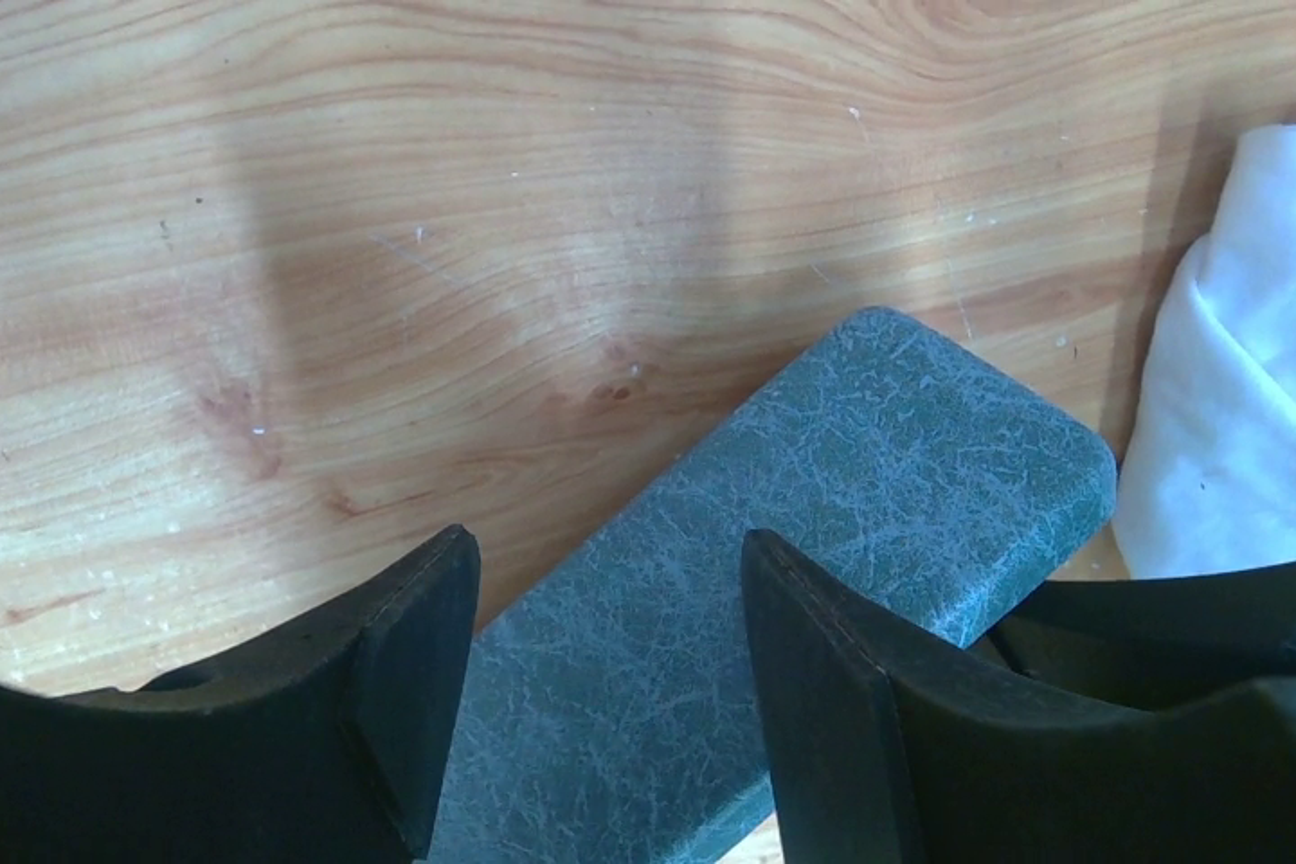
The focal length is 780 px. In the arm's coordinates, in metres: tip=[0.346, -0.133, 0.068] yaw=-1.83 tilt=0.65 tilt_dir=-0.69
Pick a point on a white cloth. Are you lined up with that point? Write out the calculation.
White cloth: at (1241, 468)
Where the gripper would land if it went straight down: (543, 448)
Offset right in the picture ≈ 0.206 m
Offset up in the picture ≈ -0.012 m
Picture right, in the arm's axes = (cos(yaw), sin(yaw)) = (cos(-1.83), sin(-1.83)) = (-0.256, -0.967)
Picture up, in the arm's axes = (-sin(yaw), cos(yaw)) = (0.967, -0.256)
Move = offset right × picture right + offset up × picture up = 0.206 × (-0.256, -0.967) + (-0.012) × (0.967, -0.256) = (-0.064, -0.196) m
Target = tip + move = (0.346, -0.133) + (-0.064, -0.196) = (0.282, -0.329) m
Length of the move = √((-0.064)² + (-0.196)²) = 0.206 m
Lined up (within 0.02 m)? 0.206 ≥ 0.02, so no
